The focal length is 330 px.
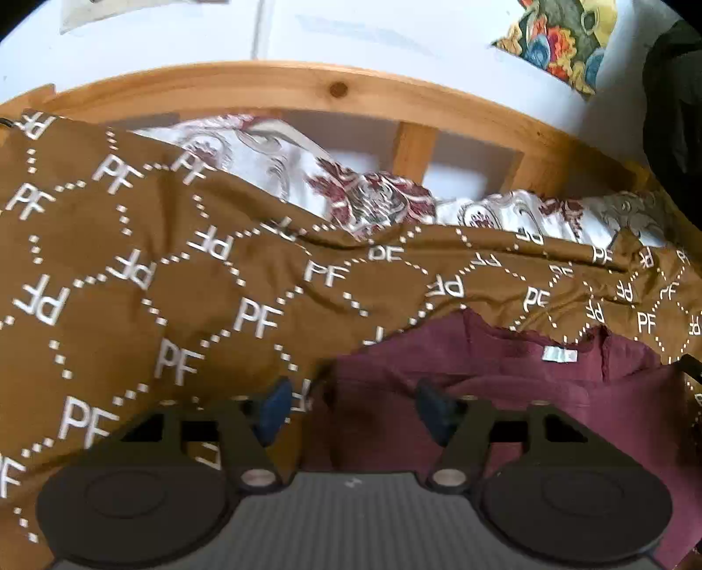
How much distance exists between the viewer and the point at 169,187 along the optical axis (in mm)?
217

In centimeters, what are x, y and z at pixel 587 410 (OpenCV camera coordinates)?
(22.0, 9.9, 23.9)

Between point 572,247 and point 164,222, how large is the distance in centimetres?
39.9

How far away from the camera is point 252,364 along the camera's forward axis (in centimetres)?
22.0

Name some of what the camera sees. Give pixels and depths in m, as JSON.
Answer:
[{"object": "small white neck label", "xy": [558, 355], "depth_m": 0.253}, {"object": "dark maroon garment", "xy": [505, 395], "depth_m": 0.228}, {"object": "wooden bed rail", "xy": [307, 92], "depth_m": 0.301}]

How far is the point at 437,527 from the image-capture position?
44mm

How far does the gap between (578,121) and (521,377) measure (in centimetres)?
50.4

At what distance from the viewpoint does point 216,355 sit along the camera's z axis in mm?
209

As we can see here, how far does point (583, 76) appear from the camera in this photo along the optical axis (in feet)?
1.16

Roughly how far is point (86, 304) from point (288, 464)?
0.16 meters

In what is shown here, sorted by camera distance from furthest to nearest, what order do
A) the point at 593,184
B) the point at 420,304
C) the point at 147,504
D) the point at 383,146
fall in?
the point at 593,184 → the point at 383,146 → the point at 420,304 → the point at 147,504

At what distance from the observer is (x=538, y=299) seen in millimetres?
279

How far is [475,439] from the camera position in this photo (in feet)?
0.24

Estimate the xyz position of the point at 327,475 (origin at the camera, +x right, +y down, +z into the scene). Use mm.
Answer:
(-6, 35, 60)

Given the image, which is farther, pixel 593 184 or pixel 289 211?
pixel 593 184

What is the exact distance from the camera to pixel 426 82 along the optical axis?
0.32 meters

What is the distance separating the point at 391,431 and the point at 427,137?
0.34 metres
